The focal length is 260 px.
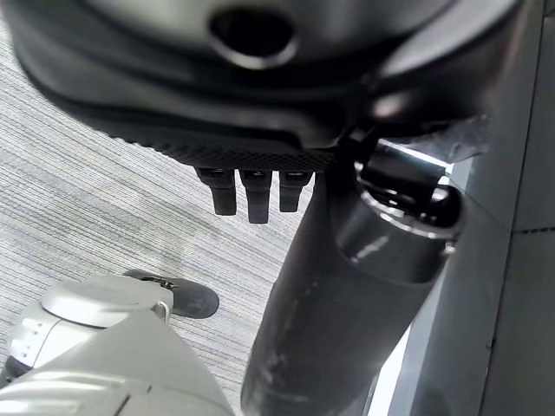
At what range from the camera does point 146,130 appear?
5.9cm

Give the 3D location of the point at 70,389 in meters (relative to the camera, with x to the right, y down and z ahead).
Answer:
(-0.097, 0.076, 0.116)

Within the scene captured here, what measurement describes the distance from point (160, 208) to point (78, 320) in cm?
34.9

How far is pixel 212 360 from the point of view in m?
0.576

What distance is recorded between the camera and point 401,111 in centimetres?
5.4

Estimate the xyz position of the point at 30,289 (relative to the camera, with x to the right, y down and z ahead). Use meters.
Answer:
(-0.450, 0.122, 0.454)

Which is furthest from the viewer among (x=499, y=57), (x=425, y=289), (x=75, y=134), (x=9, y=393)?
(x=75, y=134)

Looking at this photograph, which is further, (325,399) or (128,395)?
(128,395)

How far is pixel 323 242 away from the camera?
71 millimetres

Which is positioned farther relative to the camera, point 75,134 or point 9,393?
point 75,134

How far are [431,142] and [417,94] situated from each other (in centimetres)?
1.4

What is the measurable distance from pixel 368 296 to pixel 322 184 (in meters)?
0.033

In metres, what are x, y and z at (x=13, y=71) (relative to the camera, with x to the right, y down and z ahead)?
(-0.506, -0.270, 0.469)

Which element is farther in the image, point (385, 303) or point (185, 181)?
point (185, 181)

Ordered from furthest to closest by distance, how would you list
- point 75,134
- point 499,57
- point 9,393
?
1. point 75,134
2. point 9,393
3. point 499,57

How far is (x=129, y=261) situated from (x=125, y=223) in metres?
0.076

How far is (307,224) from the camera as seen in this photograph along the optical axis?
0.263ft

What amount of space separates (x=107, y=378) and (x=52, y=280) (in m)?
0.477

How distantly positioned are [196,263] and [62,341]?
0.359 metres

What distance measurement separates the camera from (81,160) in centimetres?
50.3

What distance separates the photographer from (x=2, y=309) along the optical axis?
43.7 centimetres

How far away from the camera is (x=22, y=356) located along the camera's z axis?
20.9 centimetres

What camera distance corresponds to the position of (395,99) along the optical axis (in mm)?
52
